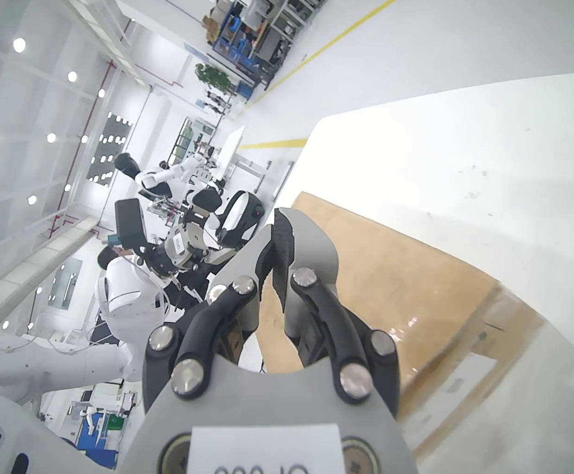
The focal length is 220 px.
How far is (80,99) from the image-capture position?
214.60 inches

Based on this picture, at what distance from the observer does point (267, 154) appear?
318.2 cm

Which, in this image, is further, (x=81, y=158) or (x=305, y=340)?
(x=81, y=158)

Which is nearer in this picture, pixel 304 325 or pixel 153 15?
pixel 304 325

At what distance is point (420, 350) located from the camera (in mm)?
164

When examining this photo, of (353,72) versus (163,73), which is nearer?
(353,72)

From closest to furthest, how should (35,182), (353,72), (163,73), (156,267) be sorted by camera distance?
(156,267)
(353,72)
(35,182)
(163,73)

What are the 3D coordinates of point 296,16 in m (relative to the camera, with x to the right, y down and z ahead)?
(0.180, -4.059, 3.759)

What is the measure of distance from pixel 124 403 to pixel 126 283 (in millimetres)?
6268

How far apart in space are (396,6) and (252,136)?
125.42 inches

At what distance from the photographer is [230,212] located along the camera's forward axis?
2.510 metres

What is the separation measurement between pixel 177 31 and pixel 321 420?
277.60 inches

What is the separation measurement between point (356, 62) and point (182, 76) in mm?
6466

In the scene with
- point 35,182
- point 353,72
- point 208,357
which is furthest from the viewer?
point 35,182

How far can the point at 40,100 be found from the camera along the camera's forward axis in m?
4.222

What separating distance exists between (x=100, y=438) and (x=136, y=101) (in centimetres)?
852.8

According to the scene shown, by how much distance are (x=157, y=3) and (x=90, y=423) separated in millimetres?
8985

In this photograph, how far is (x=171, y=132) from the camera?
670.4cm

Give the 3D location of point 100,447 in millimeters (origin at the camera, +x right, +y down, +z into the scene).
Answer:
(-3651, 4169, 3927)

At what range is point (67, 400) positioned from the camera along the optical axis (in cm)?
422.3

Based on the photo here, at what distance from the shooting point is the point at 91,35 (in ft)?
15.349

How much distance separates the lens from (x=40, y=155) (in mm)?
4882

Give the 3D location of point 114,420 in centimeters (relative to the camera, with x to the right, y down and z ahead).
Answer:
(-356.7, 380.5, 426.6)
